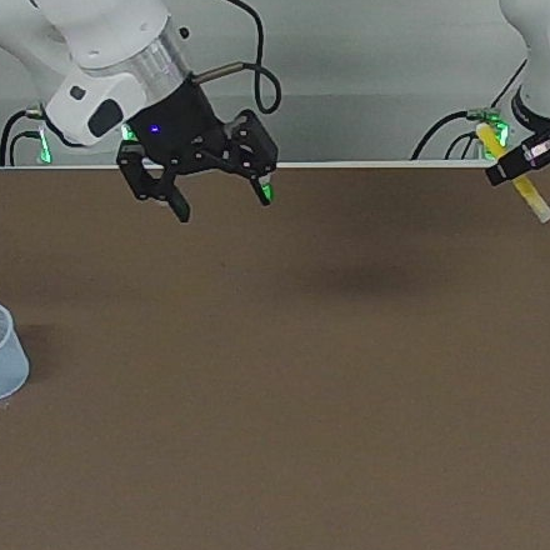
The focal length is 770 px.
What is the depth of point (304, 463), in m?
0.947
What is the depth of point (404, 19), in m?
1.745
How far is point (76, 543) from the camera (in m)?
0.887
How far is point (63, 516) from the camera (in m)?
0.904
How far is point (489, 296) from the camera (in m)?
1.103
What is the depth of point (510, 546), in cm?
89.4
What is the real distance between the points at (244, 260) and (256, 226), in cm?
6.8
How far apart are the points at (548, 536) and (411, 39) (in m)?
1.259
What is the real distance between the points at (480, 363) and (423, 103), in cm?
108.6
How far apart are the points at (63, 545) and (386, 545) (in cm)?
37.4
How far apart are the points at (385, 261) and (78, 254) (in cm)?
45.5
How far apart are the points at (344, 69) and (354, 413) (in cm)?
111.9
